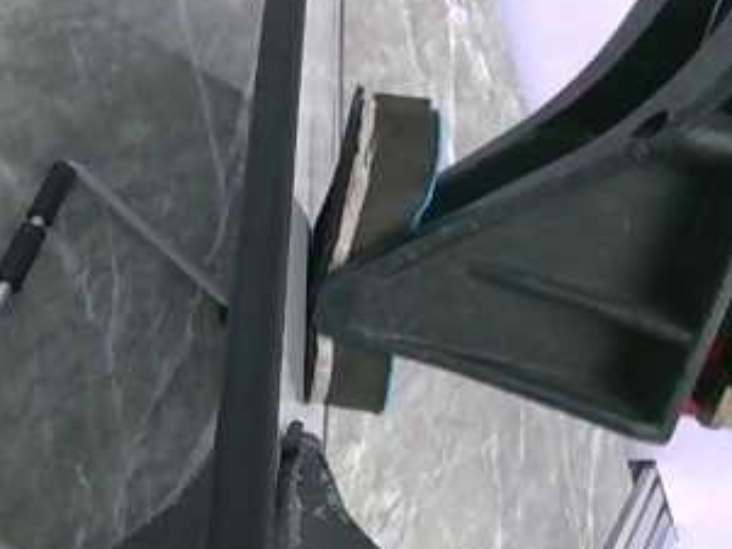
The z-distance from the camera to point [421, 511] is 57 cm.
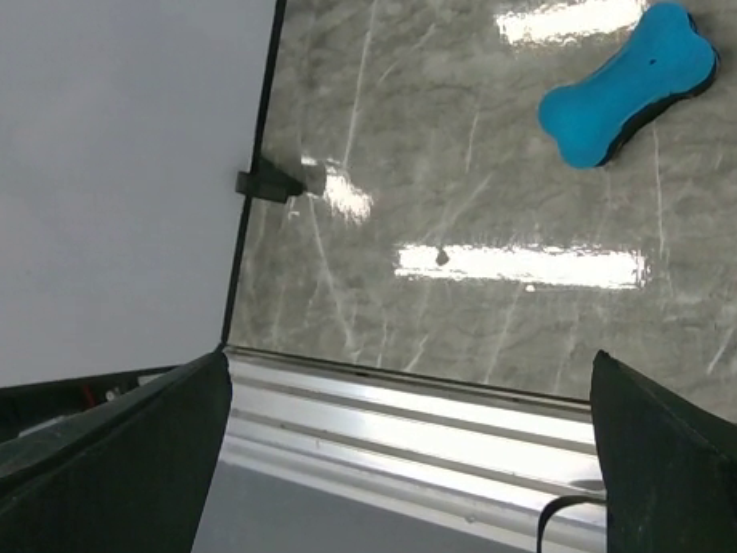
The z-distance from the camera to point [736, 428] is 9 cm.
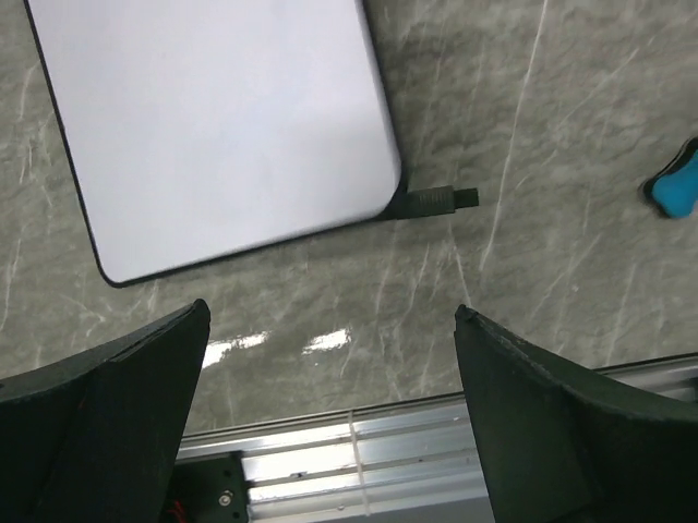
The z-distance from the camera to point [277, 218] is 27 cm.
